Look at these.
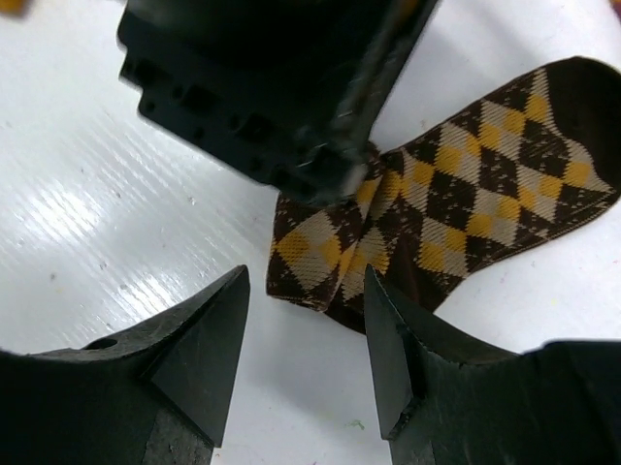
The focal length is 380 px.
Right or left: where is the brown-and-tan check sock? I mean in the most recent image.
right

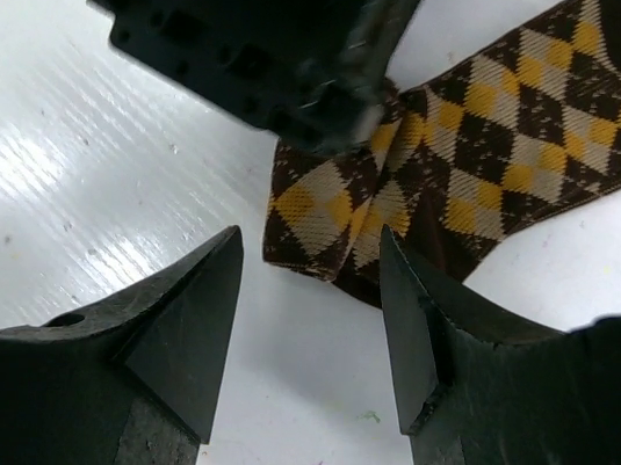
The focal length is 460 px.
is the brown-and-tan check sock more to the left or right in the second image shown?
right

